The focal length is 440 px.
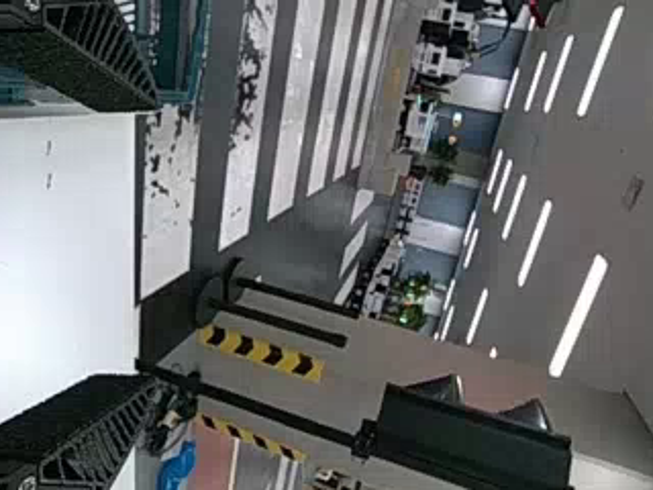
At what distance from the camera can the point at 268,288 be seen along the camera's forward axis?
299.1 centimetres

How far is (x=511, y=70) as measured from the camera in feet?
43.10

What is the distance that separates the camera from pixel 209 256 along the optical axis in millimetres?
2600

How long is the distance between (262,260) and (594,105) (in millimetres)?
4398

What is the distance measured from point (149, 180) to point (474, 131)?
44.189 ft

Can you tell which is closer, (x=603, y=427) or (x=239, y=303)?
(x=603, y=427)

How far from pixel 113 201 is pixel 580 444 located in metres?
2.64

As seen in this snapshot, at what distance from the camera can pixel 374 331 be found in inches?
121.67

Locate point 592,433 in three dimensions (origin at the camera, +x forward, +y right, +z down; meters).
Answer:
(2.425, 1.470, 1.044)

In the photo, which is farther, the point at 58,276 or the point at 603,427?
the point at 603,427

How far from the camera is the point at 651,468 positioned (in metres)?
2.25

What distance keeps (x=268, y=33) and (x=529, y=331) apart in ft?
14.54

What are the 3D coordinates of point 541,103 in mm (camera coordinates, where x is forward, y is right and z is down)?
(8232, 4034, -2663)

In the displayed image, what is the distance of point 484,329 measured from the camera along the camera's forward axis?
25.283ft

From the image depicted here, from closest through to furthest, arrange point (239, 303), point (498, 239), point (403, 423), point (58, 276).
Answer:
point (58, 276) → point (403, 423) → point (239, 303) → point (498, 239)

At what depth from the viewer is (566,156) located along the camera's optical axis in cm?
572.6

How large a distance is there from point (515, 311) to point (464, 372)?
3.76 meters

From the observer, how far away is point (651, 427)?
253.1 centimetres

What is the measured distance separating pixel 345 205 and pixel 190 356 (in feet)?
12.87

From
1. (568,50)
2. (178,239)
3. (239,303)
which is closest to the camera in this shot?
(178,239)

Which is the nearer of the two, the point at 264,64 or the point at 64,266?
the point at 64,266

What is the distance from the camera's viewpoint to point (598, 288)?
3710 millimetres

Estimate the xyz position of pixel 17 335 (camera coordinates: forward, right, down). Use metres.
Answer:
(0.498, -0.350, 0.103)
